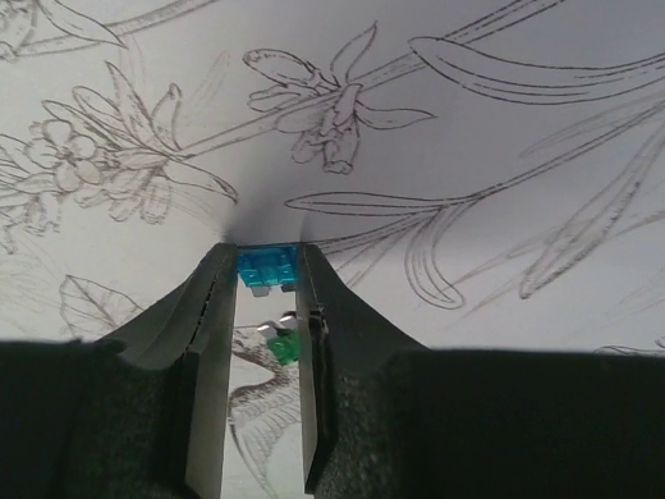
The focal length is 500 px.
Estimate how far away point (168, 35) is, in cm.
11.2
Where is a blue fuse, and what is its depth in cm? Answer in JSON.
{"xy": [265, 265], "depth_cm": 14.7}
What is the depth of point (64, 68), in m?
0.117
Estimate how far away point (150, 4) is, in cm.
10.8
